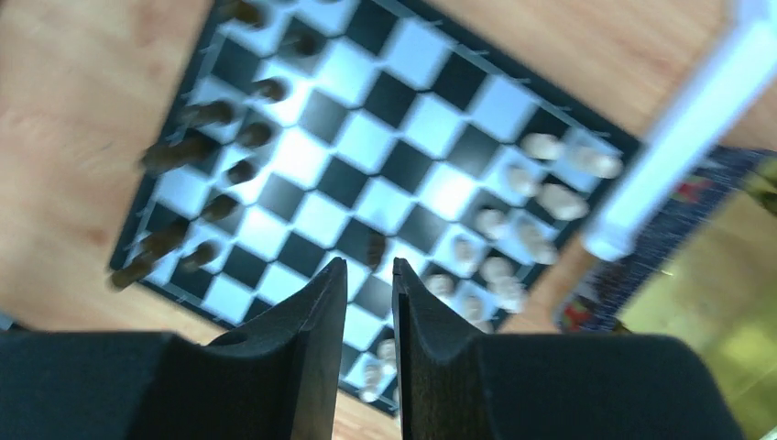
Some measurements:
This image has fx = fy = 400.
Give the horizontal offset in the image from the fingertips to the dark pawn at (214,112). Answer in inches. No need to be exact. 4 in to the left.
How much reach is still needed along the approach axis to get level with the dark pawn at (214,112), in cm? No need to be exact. 12 cm.
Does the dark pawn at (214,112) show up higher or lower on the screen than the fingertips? Higher.
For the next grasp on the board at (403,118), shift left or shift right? Right.
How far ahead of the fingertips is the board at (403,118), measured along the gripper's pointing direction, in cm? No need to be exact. 13 cm.
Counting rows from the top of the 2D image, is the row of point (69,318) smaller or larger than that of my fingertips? Larger.
